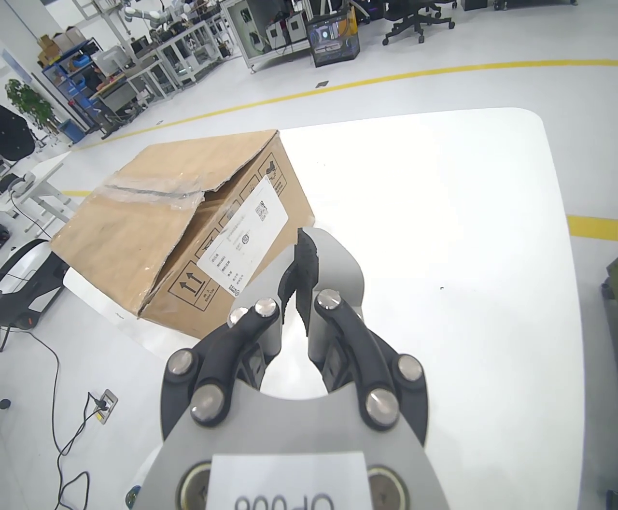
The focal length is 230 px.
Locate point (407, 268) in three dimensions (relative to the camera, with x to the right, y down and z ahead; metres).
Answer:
(0.136, 0.026, 0.295)

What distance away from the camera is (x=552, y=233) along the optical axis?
0.251m

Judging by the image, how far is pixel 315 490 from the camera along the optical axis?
46 millimetres

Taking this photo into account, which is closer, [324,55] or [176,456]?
[176,456]

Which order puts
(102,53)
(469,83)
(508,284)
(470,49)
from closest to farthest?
(508,284) → (469,83) → (470,49) → (102,53)

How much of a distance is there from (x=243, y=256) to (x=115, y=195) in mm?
223

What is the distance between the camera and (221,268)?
0.798ft

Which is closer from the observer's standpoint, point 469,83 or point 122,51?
point 469,83

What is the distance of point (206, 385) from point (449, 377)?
248 mm

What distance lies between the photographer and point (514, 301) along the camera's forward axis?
0.231 meters

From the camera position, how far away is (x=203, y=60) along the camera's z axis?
13.666 ft

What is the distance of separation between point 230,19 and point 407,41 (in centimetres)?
222.8

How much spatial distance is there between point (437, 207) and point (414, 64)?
2275mm

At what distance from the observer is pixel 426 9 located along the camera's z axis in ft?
7.433

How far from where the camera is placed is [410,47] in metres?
2.077

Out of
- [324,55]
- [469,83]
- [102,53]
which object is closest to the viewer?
[469,83]

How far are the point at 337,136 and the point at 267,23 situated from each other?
3556 millimetres

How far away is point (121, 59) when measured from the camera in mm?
3980

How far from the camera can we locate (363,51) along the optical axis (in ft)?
7.805

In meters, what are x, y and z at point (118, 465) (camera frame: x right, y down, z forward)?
(-0.739, 0.877, 0.849)

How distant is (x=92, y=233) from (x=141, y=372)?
1.101 meters

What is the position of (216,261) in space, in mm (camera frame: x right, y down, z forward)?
(-86, 13, 236)

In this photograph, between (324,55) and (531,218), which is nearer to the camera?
(531,218)
